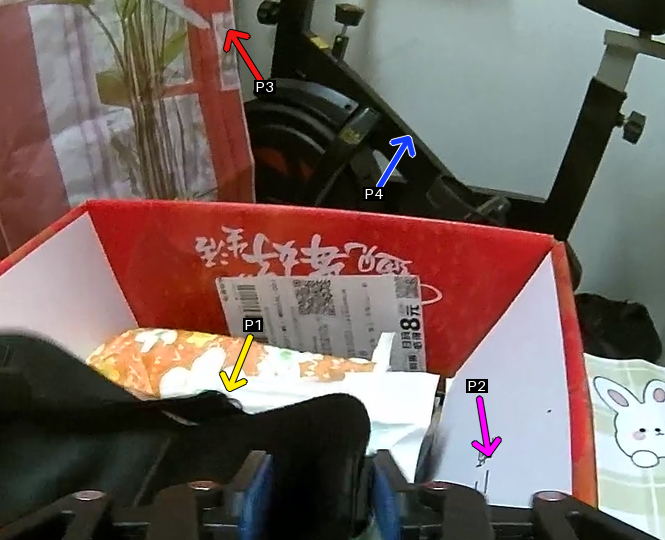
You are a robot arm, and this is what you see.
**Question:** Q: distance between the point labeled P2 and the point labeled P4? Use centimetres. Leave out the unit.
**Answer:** 80.5

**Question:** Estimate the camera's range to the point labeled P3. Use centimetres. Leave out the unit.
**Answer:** 86.8

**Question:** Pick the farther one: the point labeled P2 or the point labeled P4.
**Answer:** point labeled P4

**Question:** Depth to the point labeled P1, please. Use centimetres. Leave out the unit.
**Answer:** 26.6

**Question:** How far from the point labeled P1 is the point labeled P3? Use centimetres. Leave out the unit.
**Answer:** 79.3

